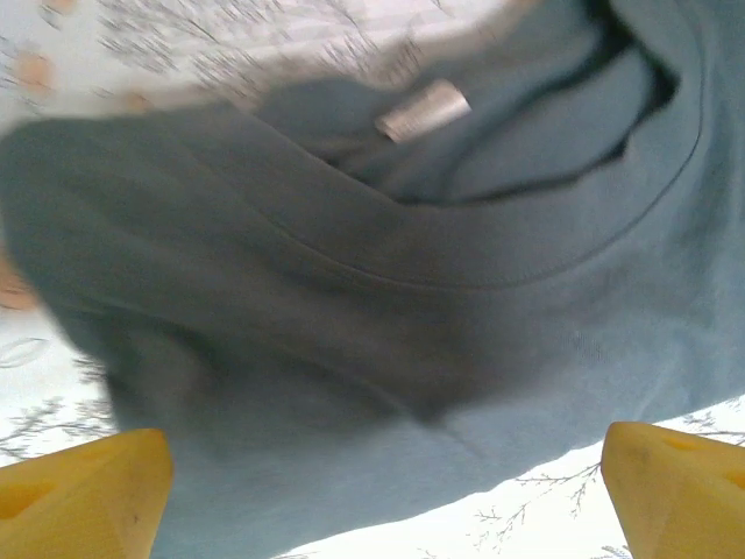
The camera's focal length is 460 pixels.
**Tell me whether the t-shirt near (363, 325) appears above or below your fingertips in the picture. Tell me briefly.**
In the picture, the t-shirt near (363, 325) is above the fingertips.

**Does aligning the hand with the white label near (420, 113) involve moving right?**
yes

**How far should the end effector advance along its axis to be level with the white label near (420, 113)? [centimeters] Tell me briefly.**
About 10.5 cm along the axis.

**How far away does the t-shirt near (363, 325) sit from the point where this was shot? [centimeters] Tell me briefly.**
16.2 cm, roughly.

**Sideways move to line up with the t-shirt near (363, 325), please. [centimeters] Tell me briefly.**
Looks like 0.7 cm to the left.

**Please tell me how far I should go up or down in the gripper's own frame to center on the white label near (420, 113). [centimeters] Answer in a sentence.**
Move the gripper 5.5 cm up.

